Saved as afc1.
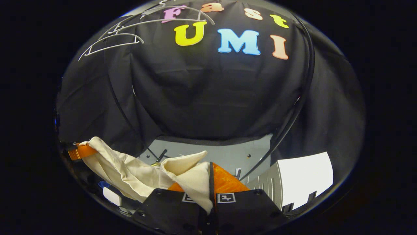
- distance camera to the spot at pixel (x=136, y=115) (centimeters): 84.5
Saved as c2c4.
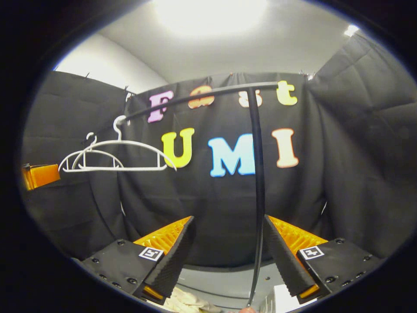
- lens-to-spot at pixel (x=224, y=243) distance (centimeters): 80.9
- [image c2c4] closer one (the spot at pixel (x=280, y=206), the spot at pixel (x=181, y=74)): spot at pixel (x=280, y=206)
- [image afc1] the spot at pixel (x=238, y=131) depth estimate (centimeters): 103.7
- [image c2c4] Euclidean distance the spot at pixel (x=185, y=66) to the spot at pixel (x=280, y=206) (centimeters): 306.5
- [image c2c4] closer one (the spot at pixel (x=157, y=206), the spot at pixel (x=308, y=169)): spot at pixel (x=308, y=169)
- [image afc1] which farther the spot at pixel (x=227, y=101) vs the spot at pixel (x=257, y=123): spot at pixel (x=257, y=123)
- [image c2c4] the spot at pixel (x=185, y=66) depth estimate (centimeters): 226.4
